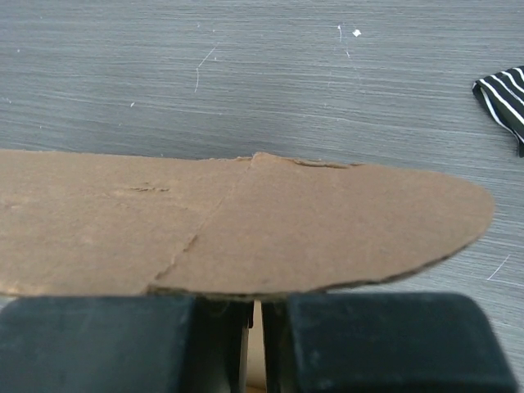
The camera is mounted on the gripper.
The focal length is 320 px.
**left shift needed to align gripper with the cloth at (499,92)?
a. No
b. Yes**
a.

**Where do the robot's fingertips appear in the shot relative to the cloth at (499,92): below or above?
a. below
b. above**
a.

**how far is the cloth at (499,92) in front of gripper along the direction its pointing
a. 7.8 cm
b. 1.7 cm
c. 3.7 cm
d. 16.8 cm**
d.

